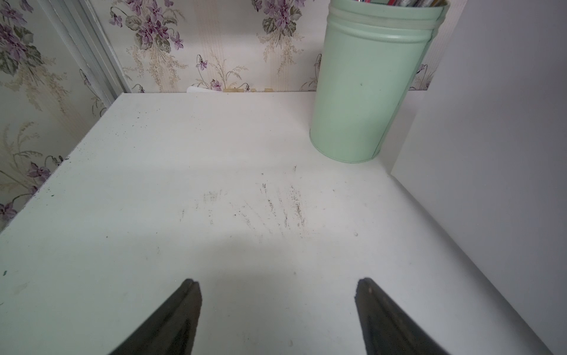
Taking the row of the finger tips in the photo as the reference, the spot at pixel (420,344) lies below it.
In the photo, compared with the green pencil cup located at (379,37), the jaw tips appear lower.
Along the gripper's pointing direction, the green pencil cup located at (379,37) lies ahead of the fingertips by 13.7 cm.
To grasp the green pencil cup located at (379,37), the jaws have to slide right.
